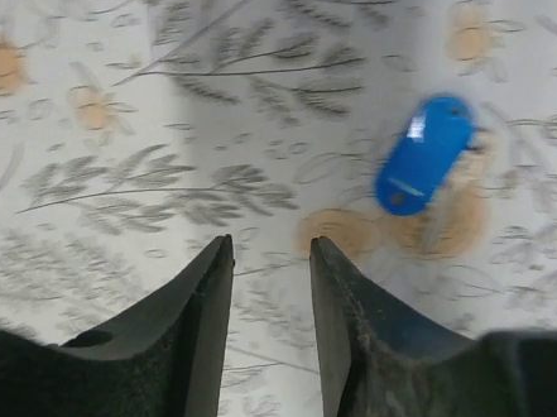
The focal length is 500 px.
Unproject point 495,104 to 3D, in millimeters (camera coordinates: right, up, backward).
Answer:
(78, 37, -175)

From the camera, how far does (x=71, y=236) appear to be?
208mm

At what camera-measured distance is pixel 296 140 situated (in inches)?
7.28

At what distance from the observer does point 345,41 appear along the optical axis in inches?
6.68

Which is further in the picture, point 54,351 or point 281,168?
point 281,168

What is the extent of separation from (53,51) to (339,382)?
0.508 feet

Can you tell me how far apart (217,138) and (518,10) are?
11.4 centimetres

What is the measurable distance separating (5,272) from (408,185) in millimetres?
176

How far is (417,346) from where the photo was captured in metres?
0.071

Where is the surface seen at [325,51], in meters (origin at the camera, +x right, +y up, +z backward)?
(0.016, 0.055, -0.171)

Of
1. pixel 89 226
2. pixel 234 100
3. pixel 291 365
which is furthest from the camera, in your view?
pixel 291 365

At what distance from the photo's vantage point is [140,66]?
178mm

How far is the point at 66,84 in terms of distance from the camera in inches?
7.16

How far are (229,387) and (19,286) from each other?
0.345 ft

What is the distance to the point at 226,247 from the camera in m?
0.138

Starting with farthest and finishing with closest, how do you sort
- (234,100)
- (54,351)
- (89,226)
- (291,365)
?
1. (291,365)
2. (89,226)
3. (234,100)
4. (54,351)

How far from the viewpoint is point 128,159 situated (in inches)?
7.57

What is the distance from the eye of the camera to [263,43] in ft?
0.563

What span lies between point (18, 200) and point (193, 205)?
0.242 feet

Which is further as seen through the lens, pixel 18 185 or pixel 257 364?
pixel 257 364

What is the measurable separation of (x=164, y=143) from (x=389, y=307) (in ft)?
0.406

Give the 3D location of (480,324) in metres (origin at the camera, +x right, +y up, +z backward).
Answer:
(0.086, -0.049, -0.212)

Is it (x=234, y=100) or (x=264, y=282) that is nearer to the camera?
(x=234, y=100)
